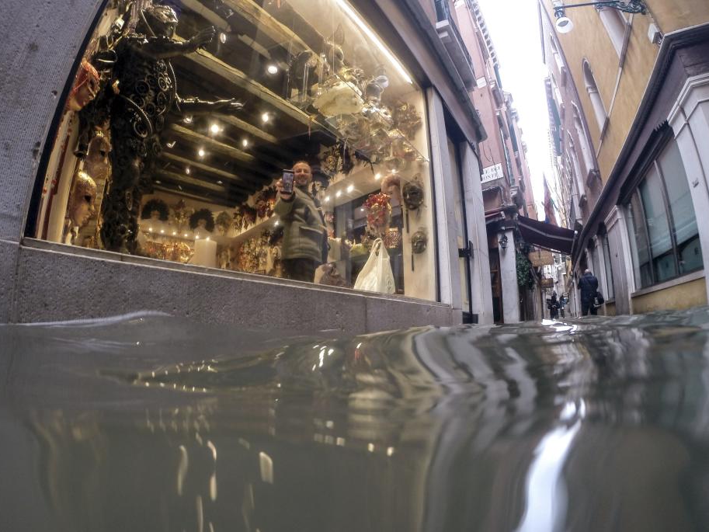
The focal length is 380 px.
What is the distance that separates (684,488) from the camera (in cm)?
44

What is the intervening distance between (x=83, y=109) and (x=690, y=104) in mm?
7195

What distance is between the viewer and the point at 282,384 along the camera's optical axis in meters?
1.01

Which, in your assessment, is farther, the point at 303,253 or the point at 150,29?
the point at 303,253

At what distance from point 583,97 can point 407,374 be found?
13598 mm

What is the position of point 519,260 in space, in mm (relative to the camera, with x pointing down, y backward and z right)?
(-190, -13330, 5784)

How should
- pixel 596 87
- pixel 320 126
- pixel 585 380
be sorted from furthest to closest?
pixel 596 87, pixel 320 126, pixel 585 380

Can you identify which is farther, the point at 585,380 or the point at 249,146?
the point at 249,146

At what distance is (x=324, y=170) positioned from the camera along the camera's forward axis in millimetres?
3873

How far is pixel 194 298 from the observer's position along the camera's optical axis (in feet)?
6.72

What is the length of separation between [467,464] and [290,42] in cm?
401

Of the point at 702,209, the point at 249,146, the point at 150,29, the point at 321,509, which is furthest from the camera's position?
the point at 702,209

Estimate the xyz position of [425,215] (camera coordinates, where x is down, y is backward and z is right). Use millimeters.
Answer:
(-666, -5030, 943)

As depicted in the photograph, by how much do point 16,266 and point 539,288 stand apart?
24.7 m

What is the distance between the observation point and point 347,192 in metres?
4.17

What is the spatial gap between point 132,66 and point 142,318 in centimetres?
154

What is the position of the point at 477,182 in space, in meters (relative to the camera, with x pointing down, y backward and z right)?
(-1.52, -6.90, 2.23)

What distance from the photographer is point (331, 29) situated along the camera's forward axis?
13.1 feet

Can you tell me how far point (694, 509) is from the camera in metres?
0.41

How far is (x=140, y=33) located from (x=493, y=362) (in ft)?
8.81

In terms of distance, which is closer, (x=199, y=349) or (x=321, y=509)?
(x=321, y=509)

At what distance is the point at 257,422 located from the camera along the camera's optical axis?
724mm

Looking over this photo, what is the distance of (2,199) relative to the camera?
1540 millimetres
